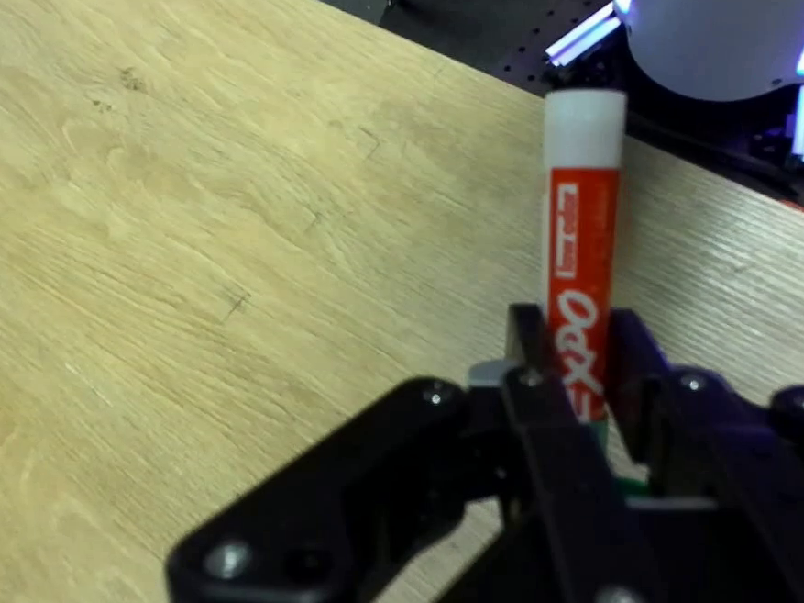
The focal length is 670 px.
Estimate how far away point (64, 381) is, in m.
0.372
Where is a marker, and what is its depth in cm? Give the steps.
Position in the image: (582, 110)
Edges: (542, 253), (612, 258)
Apparent span = √((612 − 542)² + (258 − 253)²) = 70 px
True span ≈ 1.6 cm
Depth = focal length × true span ÷ apparent span = 670 × 1.6 ÷ 70 = 15.3 cm
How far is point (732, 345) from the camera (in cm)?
31.6
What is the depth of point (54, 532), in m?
0.340
